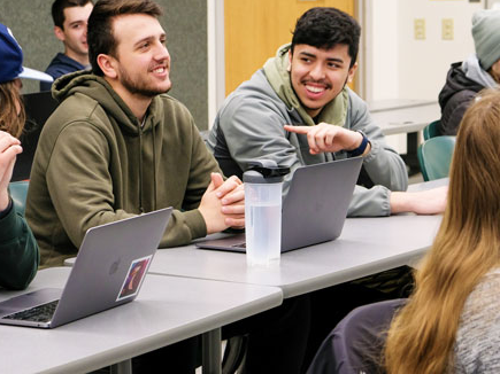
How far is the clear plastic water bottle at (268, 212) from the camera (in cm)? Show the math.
Edge pixels: (266, 159), (266, 265)
Physical size ≈ 22.4 cm
Size in the image = 265 − 159 = 106 px
Focal length ≈ 1530 px
Depth = focal length × physical size ÷ size in the image = 1530 × 22.4 ÷ 106 = 323.3 cm
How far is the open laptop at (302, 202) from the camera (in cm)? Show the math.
Edge pixels: (197, 244), (348, 207)
Physical size ≈ 35.0 cm
Size in the image = √((348 − 197)² + (244 − 207)²) = 155 px
Depth = focal length × physical size ÷ size in the image = 1530 × 35.0 ÷ 155 = 345.5 cm
